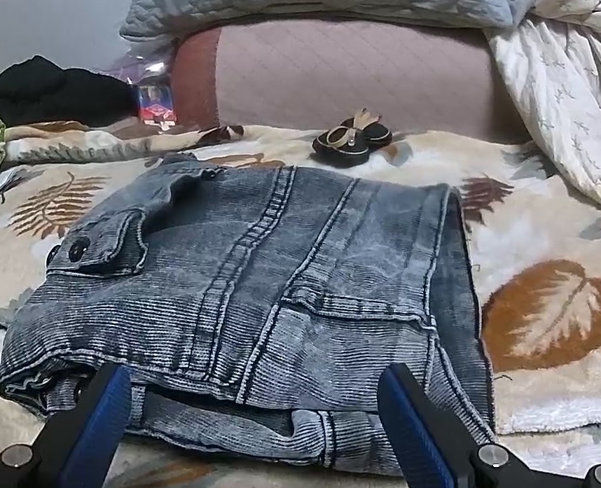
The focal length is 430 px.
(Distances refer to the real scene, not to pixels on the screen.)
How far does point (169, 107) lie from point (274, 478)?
63.9 cm

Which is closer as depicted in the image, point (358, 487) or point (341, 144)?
point (358, 487)

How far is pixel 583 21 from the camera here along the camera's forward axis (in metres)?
0.462

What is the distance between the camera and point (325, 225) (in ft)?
0.814

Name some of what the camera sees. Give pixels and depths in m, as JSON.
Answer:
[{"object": "pink headboard", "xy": [351, 79], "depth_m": 0.572}, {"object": "grey-blue corduroy pants", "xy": [253, 296], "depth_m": 0.172}, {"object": "black garment", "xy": [57, 93], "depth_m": 0.606}]

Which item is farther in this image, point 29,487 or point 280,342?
point 280,342

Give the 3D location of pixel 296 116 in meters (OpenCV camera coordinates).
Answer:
(-0.003, -0.182, 0.597)

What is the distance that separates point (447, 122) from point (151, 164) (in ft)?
1.336

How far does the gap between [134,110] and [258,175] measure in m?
0.504

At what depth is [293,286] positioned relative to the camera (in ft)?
0.622

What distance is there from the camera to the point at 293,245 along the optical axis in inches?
9.05

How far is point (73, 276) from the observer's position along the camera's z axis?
0.183 metres

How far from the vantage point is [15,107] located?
62.8 centimetres

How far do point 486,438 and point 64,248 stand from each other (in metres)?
0.208

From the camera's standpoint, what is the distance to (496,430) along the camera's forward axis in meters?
0.177

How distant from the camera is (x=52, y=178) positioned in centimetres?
48.7

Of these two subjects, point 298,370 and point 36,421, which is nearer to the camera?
point 298,370

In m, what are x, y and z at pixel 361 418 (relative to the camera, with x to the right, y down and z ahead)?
(0.023, 0.061, 0.142)
